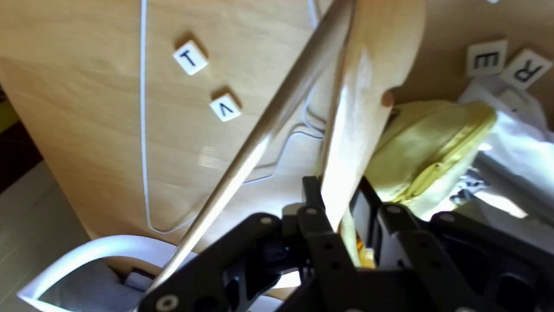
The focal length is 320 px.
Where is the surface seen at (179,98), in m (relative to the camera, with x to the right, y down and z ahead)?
(-0.080, -0.048, 0.256)

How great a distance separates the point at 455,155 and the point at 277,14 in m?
0.14

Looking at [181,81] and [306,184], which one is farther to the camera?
[181,81]

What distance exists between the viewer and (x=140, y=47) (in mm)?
232

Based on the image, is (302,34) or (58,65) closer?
(302,34)

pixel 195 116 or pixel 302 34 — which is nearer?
pixel 302 34

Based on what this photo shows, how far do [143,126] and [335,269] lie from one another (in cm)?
25.1

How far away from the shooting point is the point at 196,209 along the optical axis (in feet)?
1.17

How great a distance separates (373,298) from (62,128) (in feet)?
1.12

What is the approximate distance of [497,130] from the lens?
0.20 metres

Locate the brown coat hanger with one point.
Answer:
[368,64]

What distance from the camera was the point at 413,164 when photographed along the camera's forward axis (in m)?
0.20

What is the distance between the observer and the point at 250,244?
10.5 centimetres

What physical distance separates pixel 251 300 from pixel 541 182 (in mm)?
206

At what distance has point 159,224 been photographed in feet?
1.30

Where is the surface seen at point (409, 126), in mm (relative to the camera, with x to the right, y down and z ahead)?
(81, -20, 196)

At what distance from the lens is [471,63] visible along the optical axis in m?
0.18

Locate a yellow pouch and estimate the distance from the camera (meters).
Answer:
[429, 147], 0.192 meters

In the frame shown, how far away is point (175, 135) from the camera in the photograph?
0.937 feet
